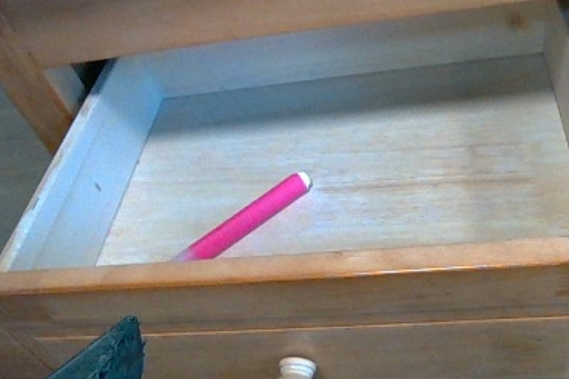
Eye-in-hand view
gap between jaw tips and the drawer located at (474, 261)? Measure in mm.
152 millimetres
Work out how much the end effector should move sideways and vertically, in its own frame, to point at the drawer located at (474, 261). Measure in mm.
48 millimetres right; 75 millimetres down
